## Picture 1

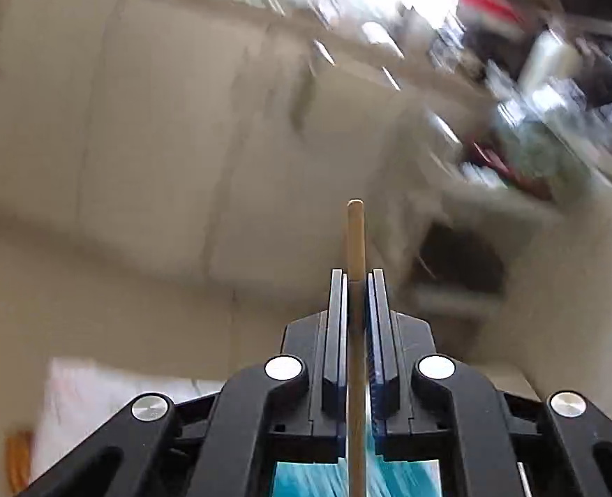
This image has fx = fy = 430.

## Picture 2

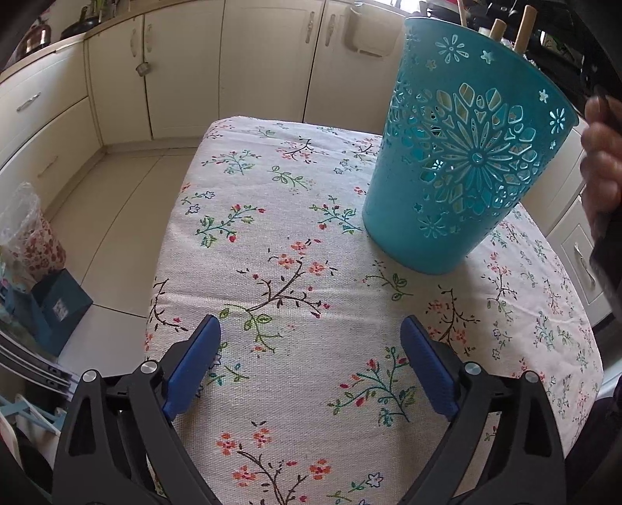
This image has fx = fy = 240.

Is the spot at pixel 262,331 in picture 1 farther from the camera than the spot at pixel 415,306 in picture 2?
Yes.
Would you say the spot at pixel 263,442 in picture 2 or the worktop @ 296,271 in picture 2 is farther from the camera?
The worktop @ 296,271 in picture 2.
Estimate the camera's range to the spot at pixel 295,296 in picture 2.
Approximately 0.137 meters.
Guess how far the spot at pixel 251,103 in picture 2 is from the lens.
Approximately 0.829 meters.
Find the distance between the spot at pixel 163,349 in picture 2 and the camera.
Approximately 0.101 meters.
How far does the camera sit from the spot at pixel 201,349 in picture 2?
Approximately 0.089 meters.
